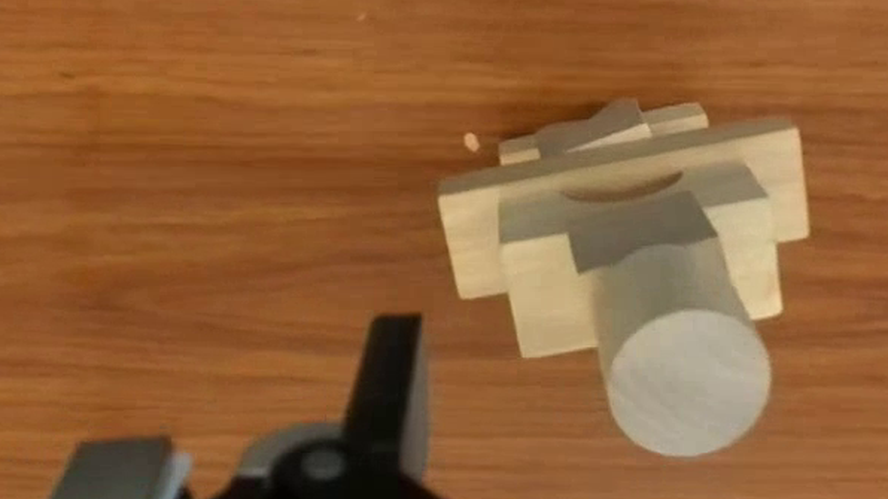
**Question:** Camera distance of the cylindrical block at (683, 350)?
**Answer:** Maybe 18.6 cm.

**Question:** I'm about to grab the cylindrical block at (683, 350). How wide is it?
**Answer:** About 2.7 cm, judging by the image.

